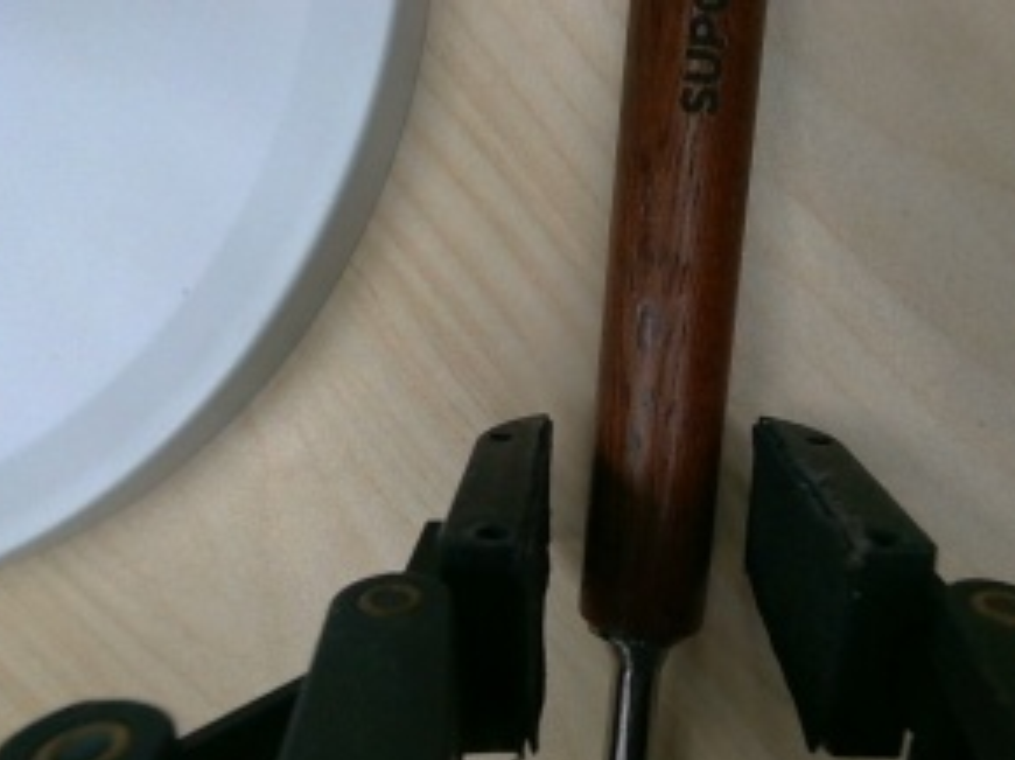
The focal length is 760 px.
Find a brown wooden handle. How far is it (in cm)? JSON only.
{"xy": [694, 57], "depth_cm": 9.6}
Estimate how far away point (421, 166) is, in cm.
11.5
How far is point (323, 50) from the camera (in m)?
0.103
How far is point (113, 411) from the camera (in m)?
0.109
